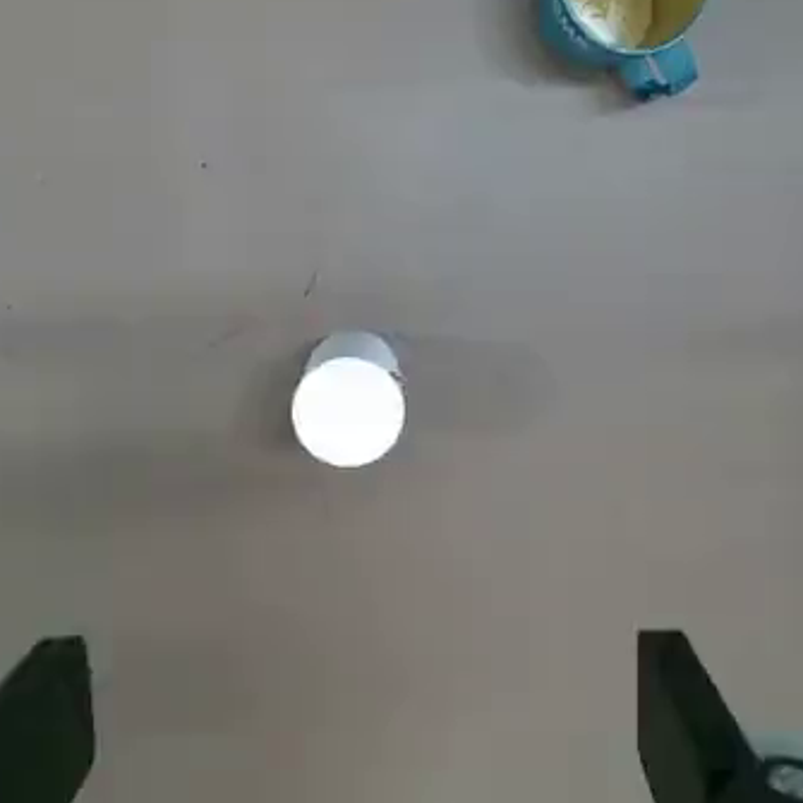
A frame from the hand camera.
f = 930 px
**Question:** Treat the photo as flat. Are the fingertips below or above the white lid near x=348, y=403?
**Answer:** The fingertips appear below the white lid near x=348, y=403 in the photo.

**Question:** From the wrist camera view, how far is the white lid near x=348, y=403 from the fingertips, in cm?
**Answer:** Around 32.7 centimetres, I'd say.

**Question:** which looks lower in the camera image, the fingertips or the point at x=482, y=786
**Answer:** In the camera image, the point at x=482, y=786 appears lower than the fingertips.

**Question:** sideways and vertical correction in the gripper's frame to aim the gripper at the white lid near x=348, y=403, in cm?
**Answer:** The gripper should go 3.1 centimetres left and 3.0 centimetres down.

